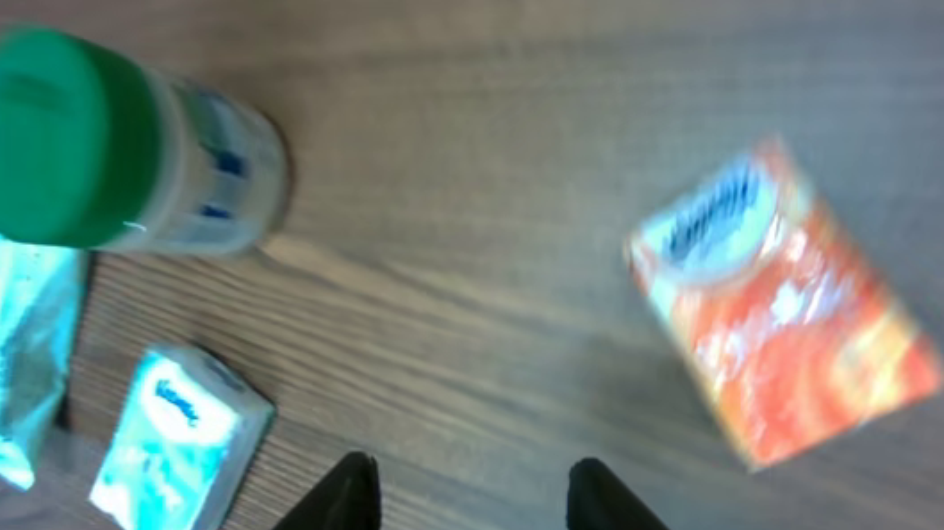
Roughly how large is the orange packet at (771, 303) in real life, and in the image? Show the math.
Real size: about 7.1 cm
Opposite edges: (698, 192), (854, 427)
Size in the image = sqrt((854 - 698)^2 + (427 - 192)^2) = 282 px
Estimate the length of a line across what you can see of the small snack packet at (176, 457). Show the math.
Real size: about 5.4 cm
Opposite edges: (118, 430), (238, 486)
Size in the image = sqrt((238 - 118)^2 + (486 - 430)^2) = 132 px
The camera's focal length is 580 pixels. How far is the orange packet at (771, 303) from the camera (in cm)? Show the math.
Depth = focal length * real size / size in the image = 580 * 7.1 / 282 = 14.6 cm
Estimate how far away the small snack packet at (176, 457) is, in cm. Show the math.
Depth = focal length * real size / size in the image = 580 * 5.4 / 132 = 23.7 cm
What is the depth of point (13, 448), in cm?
26.6
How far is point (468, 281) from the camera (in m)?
0.212
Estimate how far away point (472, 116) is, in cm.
21.2
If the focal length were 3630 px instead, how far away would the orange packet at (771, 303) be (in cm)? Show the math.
Depth = focal length * real size / size in the image = 3630 * 7.1 / 282 = 91.4 cm
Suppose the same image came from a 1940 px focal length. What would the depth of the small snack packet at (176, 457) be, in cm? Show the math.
Depth = focal length * real size / size in the image = 1940 * 5.4 / 132 = 79.4 cm
